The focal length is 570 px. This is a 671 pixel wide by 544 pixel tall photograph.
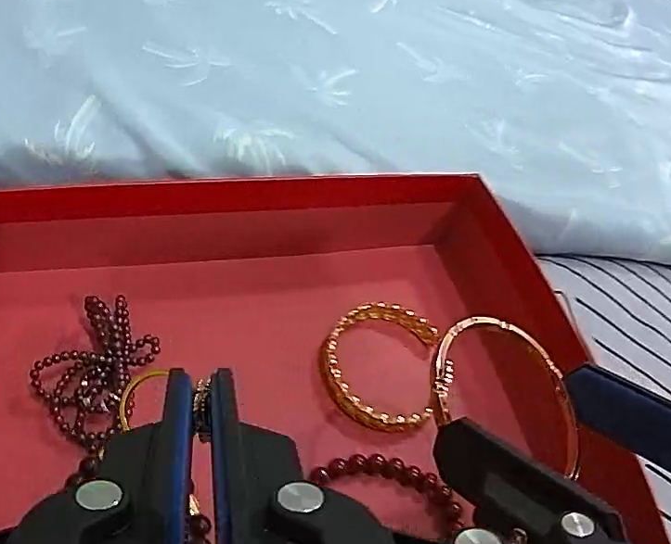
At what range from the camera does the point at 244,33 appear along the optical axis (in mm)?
326

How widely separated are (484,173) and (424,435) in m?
0.14

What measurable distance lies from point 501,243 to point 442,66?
0.17 meters

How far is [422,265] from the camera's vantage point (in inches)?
11.33

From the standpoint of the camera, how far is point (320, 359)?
0.24 m

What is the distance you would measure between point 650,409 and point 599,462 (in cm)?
6.5

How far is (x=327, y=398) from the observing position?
22.7 cm

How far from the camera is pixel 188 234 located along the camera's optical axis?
23.5cm

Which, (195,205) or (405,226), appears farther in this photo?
(405,226)

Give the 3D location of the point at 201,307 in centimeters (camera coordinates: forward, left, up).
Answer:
(23.6, 5.6, -1.5)

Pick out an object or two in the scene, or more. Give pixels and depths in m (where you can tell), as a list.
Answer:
- thin gold ring (142, 397)
- red tray (516, 242): 0.248 m
- dark bead strand (94, 362)

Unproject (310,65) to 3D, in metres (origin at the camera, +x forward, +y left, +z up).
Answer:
(0.320, 0.011, 0.121)

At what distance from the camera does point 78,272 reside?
0.23 metres

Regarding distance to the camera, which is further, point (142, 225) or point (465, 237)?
point (465, 237)

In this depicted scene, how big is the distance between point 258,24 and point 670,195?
0.31 metres

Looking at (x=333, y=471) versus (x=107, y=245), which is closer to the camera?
(x=333, y=471)

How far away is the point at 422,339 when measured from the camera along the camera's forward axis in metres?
0.26

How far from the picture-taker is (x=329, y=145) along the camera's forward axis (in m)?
0.28
